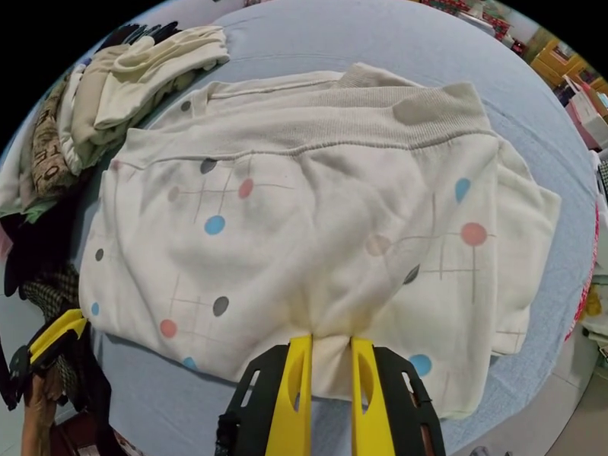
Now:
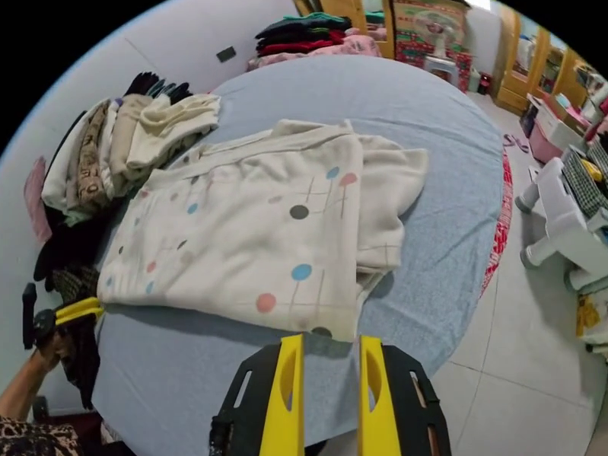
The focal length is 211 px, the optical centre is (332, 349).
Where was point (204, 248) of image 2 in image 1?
[274, 287]
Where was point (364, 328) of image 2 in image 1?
hidden
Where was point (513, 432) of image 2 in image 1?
hidden
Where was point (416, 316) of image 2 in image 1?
[509, 384]
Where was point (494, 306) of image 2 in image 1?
hidden
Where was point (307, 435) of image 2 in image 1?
out of view
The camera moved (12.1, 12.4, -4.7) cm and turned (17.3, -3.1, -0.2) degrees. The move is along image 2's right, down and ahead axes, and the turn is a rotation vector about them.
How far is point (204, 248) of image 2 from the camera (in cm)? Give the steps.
Match in image 1: (274, 287)
Lens distortion: too large to triangulate
Depth by eye ~ 21.5 cm
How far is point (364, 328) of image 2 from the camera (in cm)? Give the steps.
Match in image 1: hidden, so can't triangulate
Depth by eye ~ 20.9 cm
